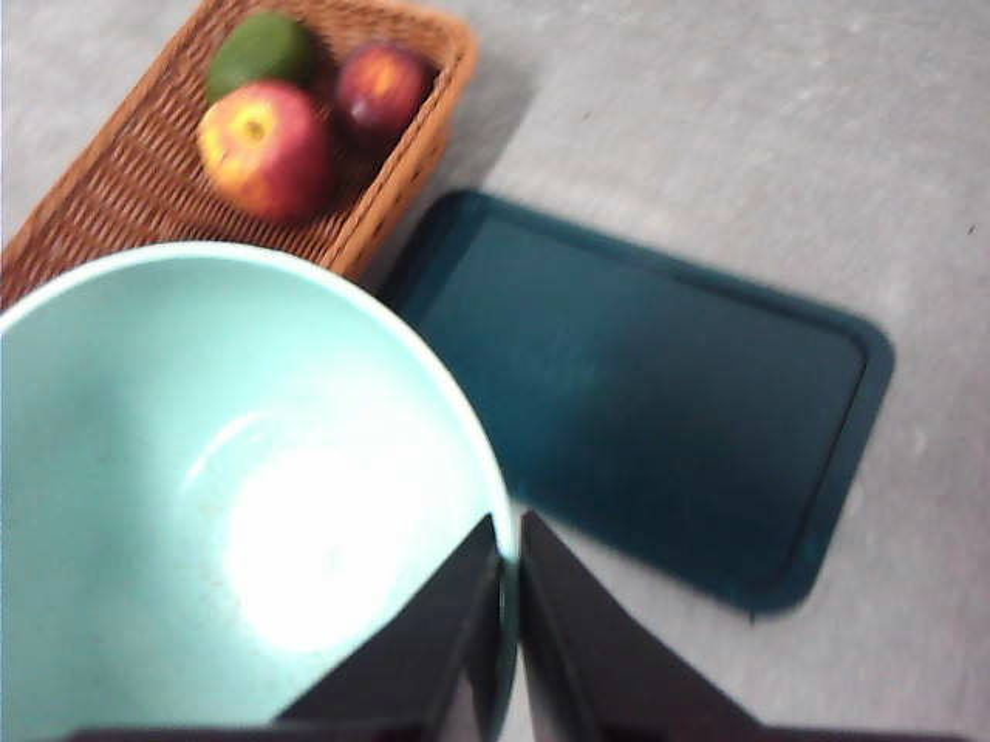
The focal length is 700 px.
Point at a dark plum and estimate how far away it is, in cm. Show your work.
Position in the image: (379, 85)
Edge pixels: (358, 132), (400, 48)
Span in the image = √((400 - 358)² + (132 - 48)²) = 94 px
True span ≈ 5.2 cm
Depth = focal length · true span / span in the image = 700 · 5.2 / 94 = 38.7 cm
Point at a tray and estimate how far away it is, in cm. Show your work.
Position in the image: (665, 388)
Edge pixels: (568, 523), (666, 256)
Span in the image = √((666 - 568)² + (523 - 256)²) = 284 px
True span ≈ 15.7 cm
Depth = focal length · true span / span in the image = 700 · 15.7 / 284 = 38.7 cm
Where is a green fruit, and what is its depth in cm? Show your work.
Position in the image: (260, 51)
Edge pixels: (211, 63), (316, 40)
Span in the image = √((316 - 211)² + (63 - 40)²) = 107 px
True span ≈ 6.3 cm
Depth = focal length · true span / span in the image = 700 · 6.3 / 107 = 41.2 cm
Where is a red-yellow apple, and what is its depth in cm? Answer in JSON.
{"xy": [265, 147], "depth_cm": 37.6}
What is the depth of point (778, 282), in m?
0.378
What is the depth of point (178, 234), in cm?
44.3
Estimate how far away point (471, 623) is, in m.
0.084
